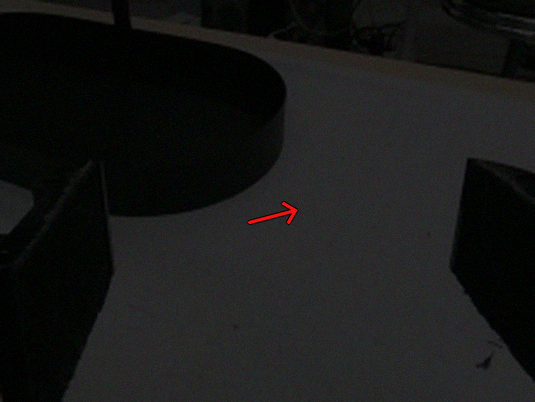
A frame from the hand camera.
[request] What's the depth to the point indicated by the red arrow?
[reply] Around 27.0 centimeters.
